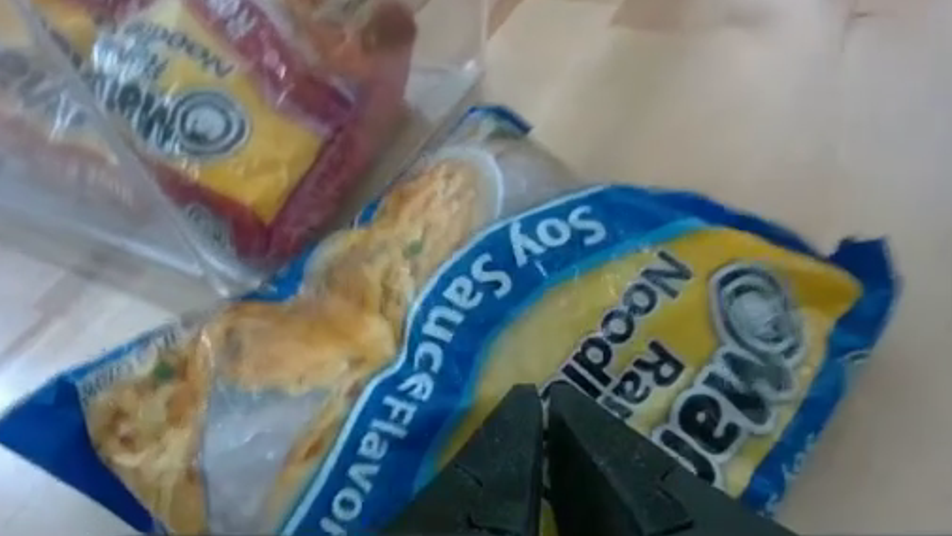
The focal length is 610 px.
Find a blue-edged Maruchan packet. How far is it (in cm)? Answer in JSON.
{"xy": [270, 419], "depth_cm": 10.9}
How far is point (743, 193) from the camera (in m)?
0.18
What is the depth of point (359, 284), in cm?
12.6
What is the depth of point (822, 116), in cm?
20.0
